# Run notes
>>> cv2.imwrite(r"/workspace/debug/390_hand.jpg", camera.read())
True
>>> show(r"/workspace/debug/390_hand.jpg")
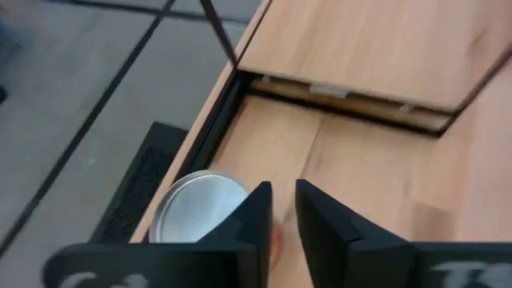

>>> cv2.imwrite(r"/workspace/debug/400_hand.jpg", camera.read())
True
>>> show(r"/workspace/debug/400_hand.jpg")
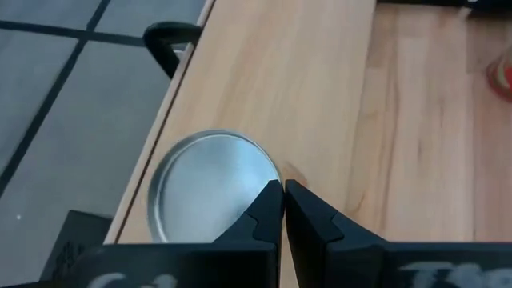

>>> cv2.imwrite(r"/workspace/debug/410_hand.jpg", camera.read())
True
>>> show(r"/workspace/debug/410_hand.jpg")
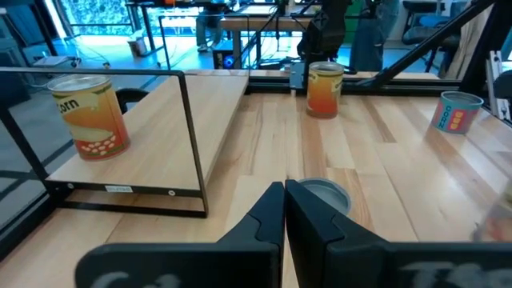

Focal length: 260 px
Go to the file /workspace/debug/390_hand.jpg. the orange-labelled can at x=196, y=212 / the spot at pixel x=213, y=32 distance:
1595 mm.
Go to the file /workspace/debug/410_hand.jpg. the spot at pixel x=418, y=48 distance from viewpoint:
567 mm.
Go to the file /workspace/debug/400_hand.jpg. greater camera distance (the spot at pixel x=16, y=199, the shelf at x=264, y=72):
The spot at pixel x=16, y=199.
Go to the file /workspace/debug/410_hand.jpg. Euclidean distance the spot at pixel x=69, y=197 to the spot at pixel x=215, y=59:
2310 mm.
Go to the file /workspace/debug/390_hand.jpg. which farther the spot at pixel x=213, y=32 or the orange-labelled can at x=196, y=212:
The spot at pixel x=213, y=32.
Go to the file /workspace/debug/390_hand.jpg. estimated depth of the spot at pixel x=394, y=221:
217 mm.
